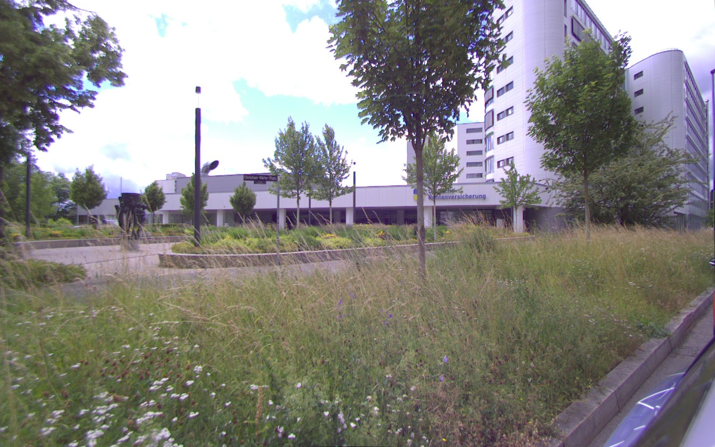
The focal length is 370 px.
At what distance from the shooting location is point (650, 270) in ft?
24.8

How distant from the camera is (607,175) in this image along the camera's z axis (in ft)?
58.1

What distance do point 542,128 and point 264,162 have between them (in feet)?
44.7

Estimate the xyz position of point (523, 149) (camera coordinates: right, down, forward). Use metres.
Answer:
(21.75, -8.60, 47.24)

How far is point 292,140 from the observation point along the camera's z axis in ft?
63.8

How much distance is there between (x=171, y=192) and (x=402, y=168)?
44097 millimetres

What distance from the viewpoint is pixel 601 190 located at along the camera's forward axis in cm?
1814

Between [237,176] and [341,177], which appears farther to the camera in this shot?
[237,176]

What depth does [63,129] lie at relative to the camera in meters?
11.6

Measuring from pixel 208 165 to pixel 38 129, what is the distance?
57.5 m

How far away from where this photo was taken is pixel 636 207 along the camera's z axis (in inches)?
713

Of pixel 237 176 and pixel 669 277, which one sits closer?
pixel 669 277

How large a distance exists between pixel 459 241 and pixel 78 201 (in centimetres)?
3312

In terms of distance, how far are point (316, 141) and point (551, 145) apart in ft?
39.8

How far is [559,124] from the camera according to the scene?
1167 cm

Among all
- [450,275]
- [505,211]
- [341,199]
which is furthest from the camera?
[341,199]

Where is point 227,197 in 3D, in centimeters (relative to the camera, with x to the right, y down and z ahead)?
(-1739, -284, 5144)

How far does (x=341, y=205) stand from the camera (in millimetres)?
46152

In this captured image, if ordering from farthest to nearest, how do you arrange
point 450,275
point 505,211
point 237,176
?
1. point 237,176
2. point 505,211
3. point 450,275

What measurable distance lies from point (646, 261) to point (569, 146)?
186 inches

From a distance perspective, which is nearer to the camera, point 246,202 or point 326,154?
point 326,154

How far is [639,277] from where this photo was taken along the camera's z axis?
6748mm

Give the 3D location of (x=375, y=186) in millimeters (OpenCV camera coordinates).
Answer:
(2788, -3798, 44855)
